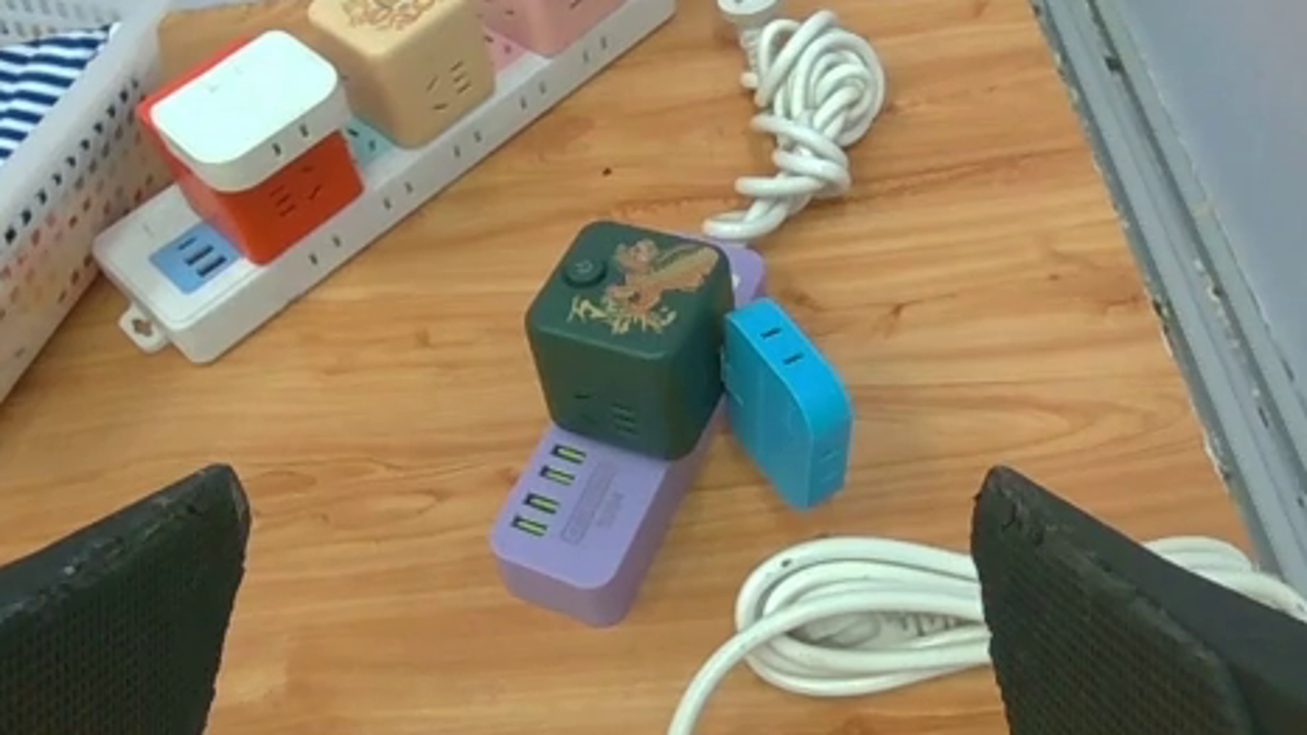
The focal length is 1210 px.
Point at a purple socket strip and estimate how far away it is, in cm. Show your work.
Location: (576, 526)
Endpoints: (527, 455), (665, 524)
Apparent span = √((665 - 527)² + (524 - 455)²) = 154 px
True span ≈ 5.6 cm
Depth = focal length × true span / apparent span = 1210 × 5.6 / 154 = 44.0 cm
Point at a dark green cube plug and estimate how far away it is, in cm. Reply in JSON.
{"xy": [626, 335], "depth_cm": 39.0}
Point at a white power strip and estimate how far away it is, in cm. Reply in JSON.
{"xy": [402, 175], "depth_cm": 54.1}
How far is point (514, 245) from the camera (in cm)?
54.5
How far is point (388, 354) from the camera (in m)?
0.515
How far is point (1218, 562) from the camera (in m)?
0.392
